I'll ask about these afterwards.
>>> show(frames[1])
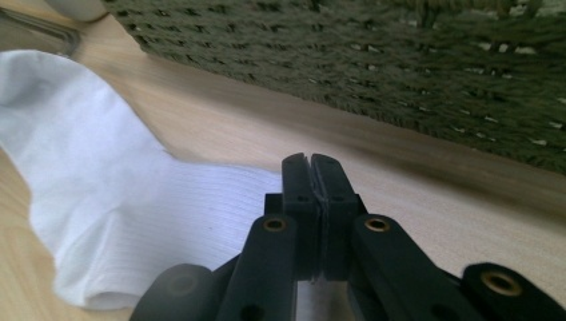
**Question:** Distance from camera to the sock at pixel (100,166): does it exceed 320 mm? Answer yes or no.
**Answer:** No

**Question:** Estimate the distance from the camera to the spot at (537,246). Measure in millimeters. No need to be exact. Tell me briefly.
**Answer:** Somewhere near 108 mm.

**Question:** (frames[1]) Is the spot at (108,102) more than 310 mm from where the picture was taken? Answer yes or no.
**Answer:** No

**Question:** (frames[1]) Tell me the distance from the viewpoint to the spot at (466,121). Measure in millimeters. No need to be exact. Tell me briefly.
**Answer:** I'd estimate 117 mm.

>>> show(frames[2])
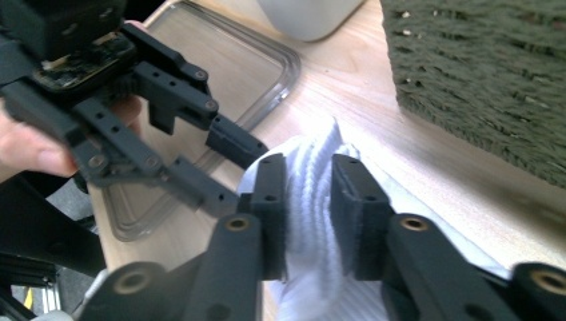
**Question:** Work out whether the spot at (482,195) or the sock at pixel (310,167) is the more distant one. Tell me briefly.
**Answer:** Probably the spot at (482,195).

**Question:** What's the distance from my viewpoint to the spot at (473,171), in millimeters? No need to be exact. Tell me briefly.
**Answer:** Approximately 143 mm.

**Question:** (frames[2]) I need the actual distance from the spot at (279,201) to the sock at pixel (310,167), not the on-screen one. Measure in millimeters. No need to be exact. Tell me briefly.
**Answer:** About 31 mm.

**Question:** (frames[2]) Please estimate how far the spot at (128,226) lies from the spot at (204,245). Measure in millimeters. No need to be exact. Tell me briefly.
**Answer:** Approximately 73 mm.

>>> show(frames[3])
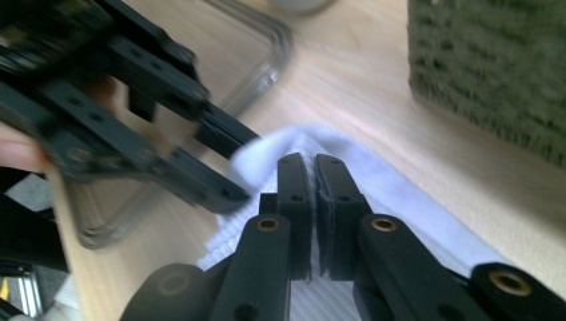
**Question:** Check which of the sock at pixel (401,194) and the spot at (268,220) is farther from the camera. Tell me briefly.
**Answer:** The sock at pixel (401,194) is deeper.

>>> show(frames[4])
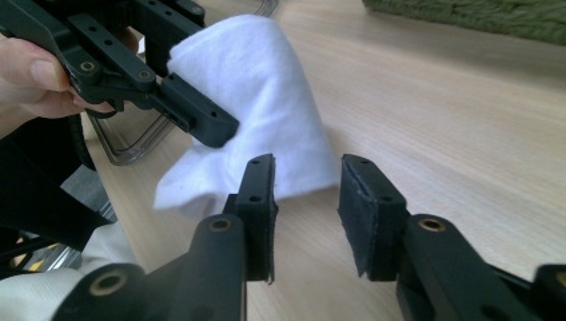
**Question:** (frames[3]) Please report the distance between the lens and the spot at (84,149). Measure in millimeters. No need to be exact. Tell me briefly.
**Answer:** It's 109 mm away.

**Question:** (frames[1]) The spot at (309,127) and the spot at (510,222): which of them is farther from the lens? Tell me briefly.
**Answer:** The spot at (309,127) lies farther out.

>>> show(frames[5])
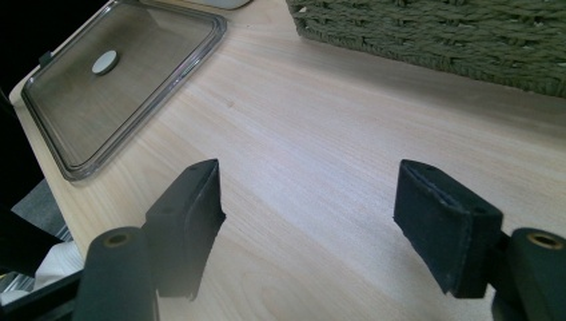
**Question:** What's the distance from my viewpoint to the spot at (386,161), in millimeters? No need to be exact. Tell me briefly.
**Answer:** Close to 151 mm.

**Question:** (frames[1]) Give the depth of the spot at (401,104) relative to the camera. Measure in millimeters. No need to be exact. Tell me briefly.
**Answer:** Approximately 129 mm.

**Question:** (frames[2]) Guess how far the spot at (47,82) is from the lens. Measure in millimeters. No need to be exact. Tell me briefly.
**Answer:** The camera is 131 mm from the spot at (47,82).

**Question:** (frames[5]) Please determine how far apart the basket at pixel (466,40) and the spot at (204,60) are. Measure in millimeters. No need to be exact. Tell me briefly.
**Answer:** I'd say 208 mm.

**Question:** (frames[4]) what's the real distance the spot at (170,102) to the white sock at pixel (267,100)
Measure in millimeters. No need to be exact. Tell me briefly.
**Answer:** The distance is about 48 mm.

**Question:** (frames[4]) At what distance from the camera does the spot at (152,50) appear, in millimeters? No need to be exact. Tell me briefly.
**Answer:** 179 mm.

